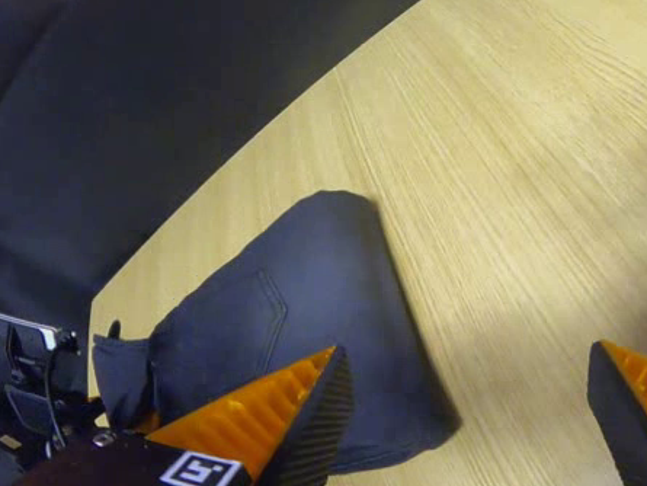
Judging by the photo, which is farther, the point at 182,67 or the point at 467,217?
the point at 182,67

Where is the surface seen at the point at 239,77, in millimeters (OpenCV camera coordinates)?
(-100, -196, 476)

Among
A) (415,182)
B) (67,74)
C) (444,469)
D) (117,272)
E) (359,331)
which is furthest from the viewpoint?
(117,272)

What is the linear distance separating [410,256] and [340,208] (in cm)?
6.2

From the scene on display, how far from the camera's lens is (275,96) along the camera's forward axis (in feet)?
1.678

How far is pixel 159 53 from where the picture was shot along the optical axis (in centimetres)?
42.2

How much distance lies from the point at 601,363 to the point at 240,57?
455 mm

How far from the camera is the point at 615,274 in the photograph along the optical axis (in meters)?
0.191

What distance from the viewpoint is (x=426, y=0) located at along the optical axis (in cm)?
42.4

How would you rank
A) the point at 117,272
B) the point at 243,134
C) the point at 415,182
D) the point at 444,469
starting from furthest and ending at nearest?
the point at 117,272 → the point at 243,134 → the point at 415,182 → the point at 444,469

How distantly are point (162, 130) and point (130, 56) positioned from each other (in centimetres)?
11.5

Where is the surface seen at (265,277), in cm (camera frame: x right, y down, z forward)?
(-4.2, 2.8, 32.9)

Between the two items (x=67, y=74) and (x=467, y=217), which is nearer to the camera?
(x=467, y=217)

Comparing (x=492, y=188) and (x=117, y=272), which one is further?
(x=117, y=272)

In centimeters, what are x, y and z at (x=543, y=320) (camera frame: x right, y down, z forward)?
(10.6, 4.8, 21.2)

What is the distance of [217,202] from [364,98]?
0.234 metres

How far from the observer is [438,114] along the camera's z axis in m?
0.334

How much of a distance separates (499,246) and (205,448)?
203 millimetres

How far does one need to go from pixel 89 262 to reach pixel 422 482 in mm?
644

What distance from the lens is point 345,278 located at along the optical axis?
0.947 feet

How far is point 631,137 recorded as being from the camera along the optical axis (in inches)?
8.11

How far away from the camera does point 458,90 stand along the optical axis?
32.9 centimetres

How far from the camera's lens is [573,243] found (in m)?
0.214
